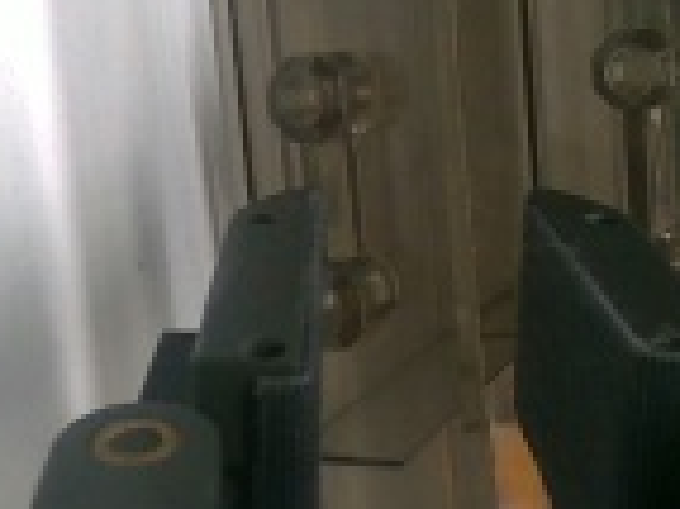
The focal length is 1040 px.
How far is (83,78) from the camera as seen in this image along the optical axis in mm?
116

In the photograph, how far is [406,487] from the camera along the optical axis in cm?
13.5

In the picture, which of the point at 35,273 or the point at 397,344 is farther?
the point at 397,344

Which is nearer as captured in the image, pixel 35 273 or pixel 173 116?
pixel 35 273

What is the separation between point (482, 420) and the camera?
0.13 metres

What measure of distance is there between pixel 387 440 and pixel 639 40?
2.30 inches

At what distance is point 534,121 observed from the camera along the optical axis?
0.12 meters

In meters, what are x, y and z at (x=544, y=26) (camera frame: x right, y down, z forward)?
(0.024, -0.027, 0.119)

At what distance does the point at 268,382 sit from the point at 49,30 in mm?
60

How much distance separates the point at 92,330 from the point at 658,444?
0.07 m

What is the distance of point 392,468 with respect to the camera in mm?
134

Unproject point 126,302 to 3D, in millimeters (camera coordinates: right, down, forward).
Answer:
(-26, 6, 123)

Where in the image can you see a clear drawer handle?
(340,187)

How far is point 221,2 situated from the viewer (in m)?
0.13

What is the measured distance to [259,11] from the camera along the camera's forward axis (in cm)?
13.0

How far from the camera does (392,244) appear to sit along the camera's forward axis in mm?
129

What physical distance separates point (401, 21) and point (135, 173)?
3.7cm
